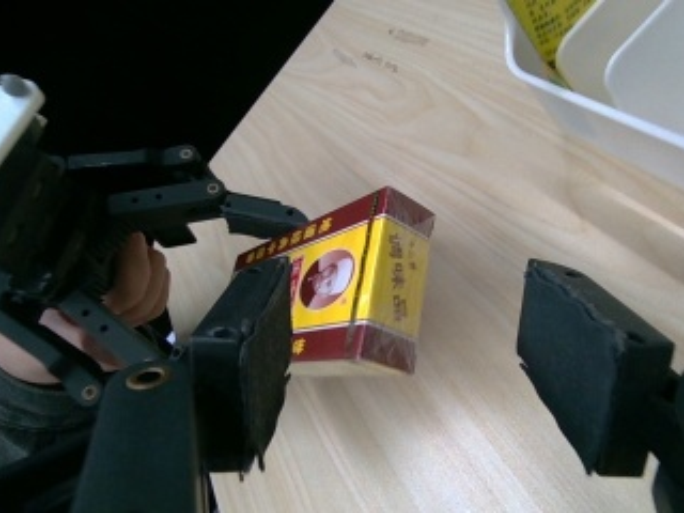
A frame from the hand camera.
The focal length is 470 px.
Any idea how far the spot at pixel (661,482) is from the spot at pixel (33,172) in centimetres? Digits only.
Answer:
21.0
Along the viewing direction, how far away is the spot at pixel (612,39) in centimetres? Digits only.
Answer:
15.6
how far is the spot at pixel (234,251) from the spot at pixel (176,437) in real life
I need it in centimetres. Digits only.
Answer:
32.0
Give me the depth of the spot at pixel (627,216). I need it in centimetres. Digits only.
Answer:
18.0
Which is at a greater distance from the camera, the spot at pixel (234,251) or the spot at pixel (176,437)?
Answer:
spot at pixel (234,251)
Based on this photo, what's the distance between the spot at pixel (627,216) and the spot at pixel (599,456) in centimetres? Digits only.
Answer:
14.0
